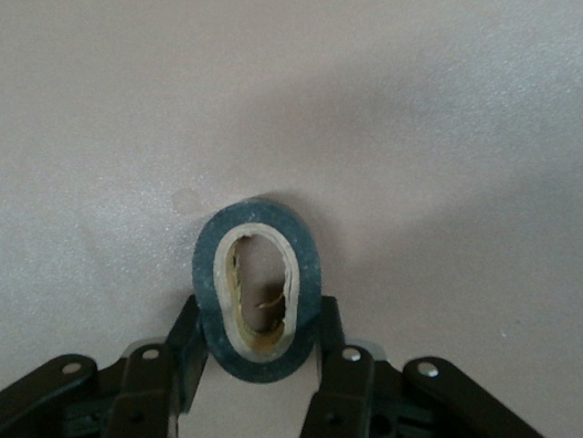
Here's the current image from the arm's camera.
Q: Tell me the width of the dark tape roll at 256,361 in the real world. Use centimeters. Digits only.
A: 4.2
